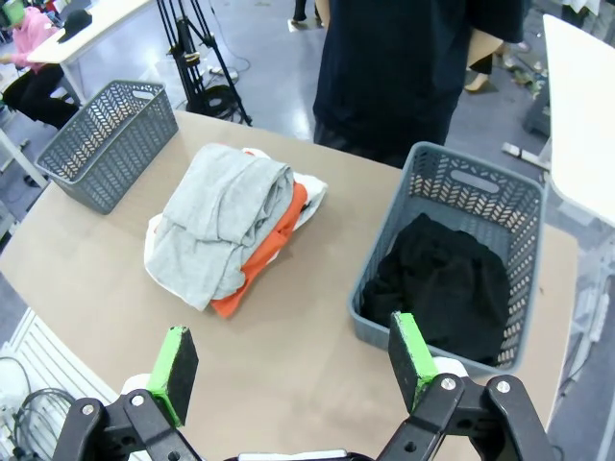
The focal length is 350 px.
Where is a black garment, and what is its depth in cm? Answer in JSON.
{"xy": [438, 276], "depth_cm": 46.3}
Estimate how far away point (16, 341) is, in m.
0.680
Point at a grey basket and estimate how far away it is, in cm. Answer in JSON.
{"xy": [101, 173], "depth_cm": 60.1}
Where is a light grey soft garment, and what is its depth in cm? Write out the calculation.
Location: (232, 197)
Opposite edges: (176, 293), (256, 157)
Size in pixels = √((256 - 176)² + (293 - 157)²) = 158 px
Actual size ≈ 24.2 cm
Depth = focal length · actual size / size in pixels = 350 · 24.2 / 158 = 53.6 cm
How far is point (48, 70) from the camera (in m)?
1.905
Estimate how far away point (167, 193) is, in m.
0.674
